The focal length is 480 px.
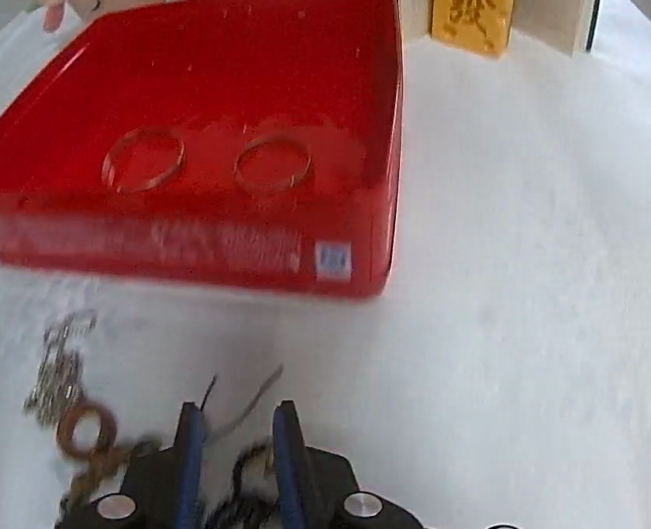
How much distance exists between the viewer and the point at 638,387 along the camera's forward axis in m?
0.18

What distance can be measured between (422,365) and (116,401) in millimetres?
138

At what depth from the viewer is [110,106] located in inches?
14.10

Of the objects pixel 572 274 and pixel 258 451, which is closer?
pixel 258 451

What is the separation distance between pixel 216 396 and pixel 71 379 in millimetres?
75

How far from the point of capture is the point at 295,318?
21.8cm

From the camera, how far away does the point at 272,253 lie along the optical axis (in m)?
0.20

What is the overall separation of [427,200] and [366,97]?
0.11 metres

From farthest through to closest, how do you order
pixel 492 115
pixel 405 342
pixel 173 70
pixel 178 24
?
pixel 173 70, pixel 178 24, pixel 492 115, pixel 405 342

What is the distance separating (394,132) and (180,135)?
0.18 metres

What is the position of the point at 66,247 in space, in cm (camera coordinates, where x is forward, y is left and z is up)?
(22.2, 13.4, 1.0)

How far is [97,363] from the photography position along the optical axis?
0.684 feet

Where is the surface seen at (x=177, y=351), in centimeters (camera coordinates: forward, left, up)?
(21.1, 6.8, -4.0)

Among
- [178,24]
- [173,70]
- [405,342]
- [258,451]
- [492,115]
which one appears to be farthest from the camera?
[173,70]

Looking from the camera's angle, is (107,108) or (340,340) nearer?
(340,340)

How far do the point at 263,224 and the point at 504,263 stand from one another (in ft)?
0.41

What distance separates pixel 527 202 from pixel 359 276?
12.0 centimetres

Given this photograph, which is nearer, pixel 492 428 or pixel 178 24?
pixel 492 428

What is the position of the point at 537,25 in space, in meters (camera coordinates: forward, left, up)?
(0.376, -0.208, 0.222)

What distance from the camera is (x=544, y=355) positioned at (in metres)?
0.20

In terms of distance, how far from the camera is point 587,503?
0.507ft

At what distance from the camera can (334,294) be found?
0.712 feet

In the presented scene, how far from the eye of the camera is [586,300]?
21.2cm
